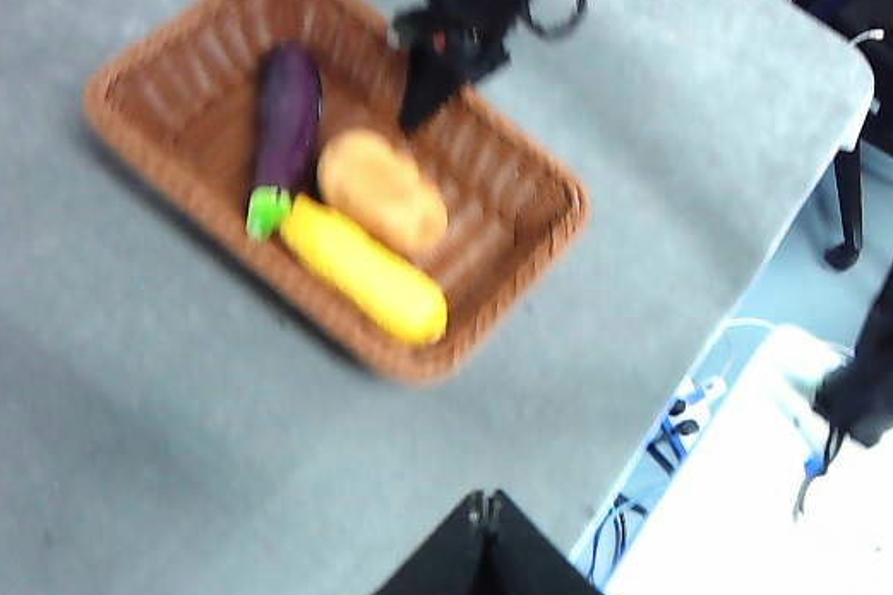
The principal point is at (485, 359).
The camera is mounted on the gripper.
quick one: x, y, z of the eggplant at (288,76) from the camera in cm? axes x right, y down, z forward.
Answer:
-14.6, -21.0, 58.0
